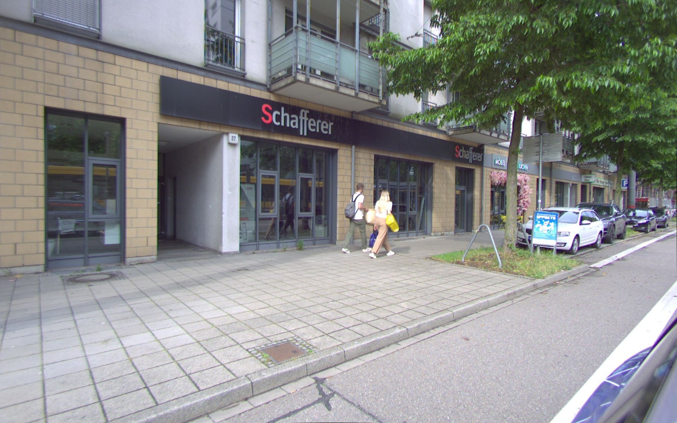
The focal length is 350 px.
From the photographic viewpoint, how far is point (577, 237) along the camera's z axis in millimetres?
11297

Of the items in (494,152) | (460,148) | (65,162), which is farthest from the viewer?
(494,152)

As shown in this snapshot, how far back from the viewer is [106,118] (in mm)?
7363

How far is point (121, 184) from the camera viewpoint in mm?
7566

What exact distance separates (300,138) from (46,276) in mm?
6462

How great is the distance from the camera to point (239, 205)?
10604 mm

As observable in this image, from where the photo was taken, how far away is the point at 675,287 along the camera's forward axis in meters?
6.66

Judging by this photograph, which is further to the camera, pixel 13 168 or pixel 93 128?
pixel 93 128

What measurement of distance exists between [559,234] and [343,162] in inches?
287

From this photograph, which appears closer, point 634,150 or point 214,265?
point 214,265

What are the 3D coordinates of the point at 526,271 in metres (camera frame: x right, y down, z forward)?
(4.13, 1.34, 7.53)

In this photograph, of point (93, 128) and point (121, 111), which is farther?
point (93, 128)

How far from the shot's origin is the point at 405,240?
12.6m

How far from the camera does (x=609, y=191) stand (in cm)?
3300

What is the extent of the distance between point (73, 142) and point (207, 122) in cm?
550

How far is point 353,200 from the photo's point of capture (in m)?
9.65

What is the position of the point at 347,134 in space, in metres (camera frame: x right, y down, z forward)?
(0.41, -2.22, 11.05)

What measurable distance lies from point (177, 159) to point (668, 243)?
64.5ft

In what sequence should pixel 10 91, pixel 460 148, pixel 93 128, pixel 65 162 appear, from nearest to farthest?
pixel 10 91, pixel 93 128, pixel 65 162, pixel 460 148

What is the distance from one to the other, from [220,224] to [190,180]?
254cm

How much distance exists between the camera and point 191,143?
34.5ft

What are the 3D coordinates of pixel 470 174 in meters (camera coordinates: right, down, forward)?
(6.62, -1.53, 16.97)

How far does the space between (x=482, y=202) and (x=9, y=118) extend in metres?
17.0
